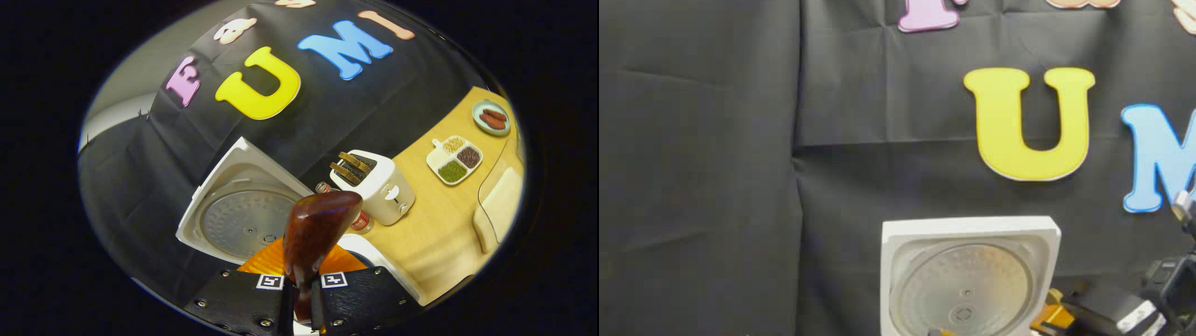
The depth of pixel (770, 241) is 95.6 cm.
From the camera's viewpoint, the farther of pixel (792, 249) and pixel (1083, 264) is pixel (792, 249).
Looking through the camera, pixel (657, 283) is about 58.5 cm away.
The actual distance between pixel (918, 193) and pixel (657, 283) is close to 71.3 cm.
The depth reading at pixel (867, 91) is 106.2 cm.
